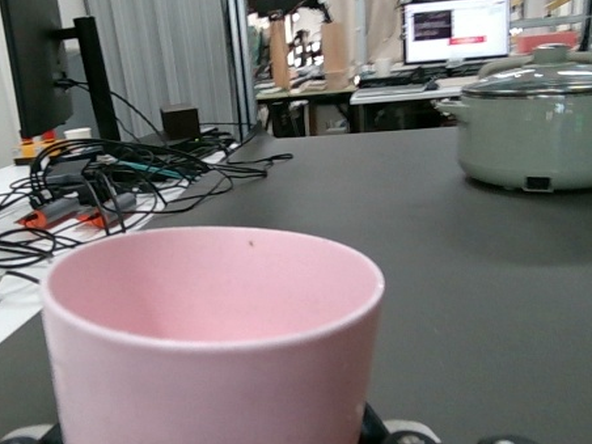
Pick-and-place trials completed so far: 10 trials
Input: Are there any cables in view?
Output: Yes, a tangle of black ones.
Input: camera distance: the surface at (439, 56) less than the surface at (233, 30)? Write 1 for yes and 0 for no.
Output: 0
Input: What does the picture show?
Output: A pink cup close to the camera in front of a dark tabletop, with a pale green lidded pot, tangled black cables and a lit monitor further back.
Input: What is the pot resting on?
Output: The pot is on the dark grey tabletop.
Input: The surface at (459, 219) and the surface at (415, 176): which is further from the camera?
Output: surface at (415, 176)
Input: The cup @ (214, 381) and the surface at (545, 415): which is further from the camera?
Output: surface at (545, 415)
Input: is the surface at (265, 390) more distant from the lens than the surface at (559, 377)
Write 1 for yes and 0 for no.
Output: 0
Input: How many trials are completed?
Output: 10 trials
